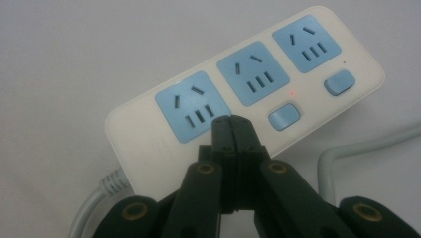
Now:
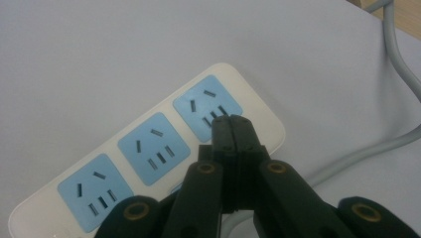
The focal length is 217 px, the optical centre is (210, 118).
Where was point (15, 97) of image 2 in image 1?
[104, 26]
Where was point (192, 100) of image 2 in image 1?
[291, 34]
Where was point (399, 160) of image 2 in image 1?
out of view
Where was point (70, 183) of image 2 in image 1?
[168, 95]
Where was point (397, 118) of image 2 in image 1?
out of view
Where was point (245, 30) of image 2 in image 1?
out of view
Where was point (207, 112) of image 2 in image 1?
[306, 47]
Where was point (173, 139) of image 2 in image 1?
[272, 66]
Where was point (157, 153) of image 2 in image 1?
[256, 77]
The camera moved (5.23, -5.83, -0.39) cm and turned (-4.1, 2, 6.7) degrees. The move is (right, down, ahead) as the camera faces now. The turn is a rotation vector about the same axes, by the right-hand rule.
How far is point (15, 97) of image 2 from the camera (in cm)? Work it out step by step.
In image 1: (104, 26)
Lens distortion: small
Without the rotation = (104, 26) rotated by (4.1, -2, -6.7) degrees = (79, 19)
Parallax in y = 19 - 97 = -78 px
Pixels from centre = 19 - 118 = -99 px
Depth = (focal length × move down - pixels from centre × move ahead) / parallax = (217 × (-5.83) - (-99) × (-0.39)) / (-78) = (-1265.11 - 38.61) / (-78) = -1303.72 / (-78) = 16.7 cm
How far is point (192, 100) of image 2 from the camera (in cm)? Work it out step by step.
In image 1: (291, 34)
Lens distortion: small
Without the rotation = (291, 34) rotated by (4.1, -2, -6.7) degrees = (274, 8)
Parallax in y = 8 - 100 = -92 px
Pixels from centre = 8 - 118 = -110 px
Depth = (focal length × move down - pixels from centre × move ahead) / parallax = (217 × (-5.83) - (-110) × (-0.39)) / (-92) = (-1265.11 - 42.9) / (-92) = -1308.01 / (-92) = 14.2 cm
